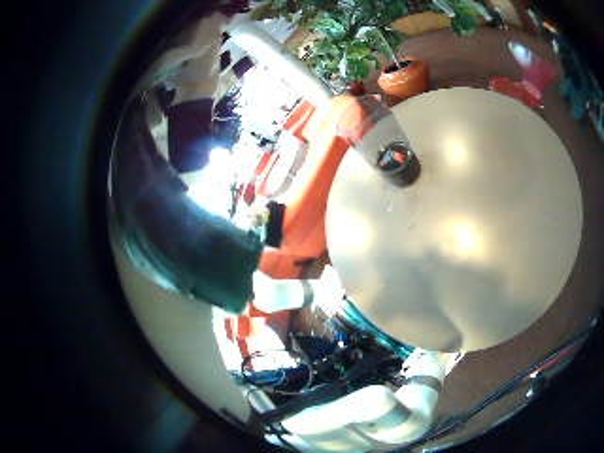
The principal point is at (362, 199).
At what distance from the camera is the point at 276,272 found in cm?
132.4

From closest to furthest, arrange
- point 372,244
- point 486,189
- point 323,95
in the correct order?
point 486,189, point 372,244, point 323,95

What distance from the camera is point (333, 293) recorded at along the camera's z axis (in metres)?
0.470

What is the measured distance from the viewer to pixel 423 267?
31.3 cm

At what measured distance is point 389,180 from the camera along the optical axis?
39.6cm

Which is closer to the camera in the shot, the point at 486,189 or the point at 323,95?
the point at 486,189

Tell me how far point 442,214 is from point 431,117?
0.370 m

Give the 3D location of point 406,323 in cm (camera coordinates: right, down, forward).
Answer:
(11.1, 31.2, 27.2)

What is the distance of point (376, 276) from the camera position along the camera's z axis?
37.0 centimetres

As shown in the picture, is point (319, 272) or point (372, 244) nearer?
point (372, 244)

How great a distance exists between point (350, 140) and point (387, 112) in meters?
0.097

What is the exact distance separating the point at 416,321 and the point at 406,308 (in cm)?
4.3

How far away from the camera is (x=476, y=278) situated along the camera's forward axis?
0.765 ft

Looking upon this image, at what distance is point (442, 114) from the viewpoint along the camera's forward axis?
431 mm

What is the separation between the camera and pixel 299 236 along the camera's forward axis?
1.115m

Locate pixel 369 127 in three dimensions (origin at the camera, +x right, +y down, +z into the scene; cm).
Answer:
(1.2, -13.5, 24.7)

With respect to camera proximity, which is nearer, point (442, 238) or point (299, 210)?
point (442, 238)

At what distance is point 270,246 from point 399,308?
95.6 cm

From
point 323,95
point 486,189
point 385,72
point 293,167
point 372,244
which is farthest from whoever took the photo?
point 323,95

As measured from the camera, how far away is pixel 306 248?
1233mm

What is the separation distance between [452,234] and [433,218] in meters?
0.066

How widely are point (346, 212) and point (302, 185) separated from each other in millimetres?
672

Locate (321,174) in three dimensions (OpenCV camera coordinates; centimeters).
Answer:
(-29.8, -18.3, 101.0)
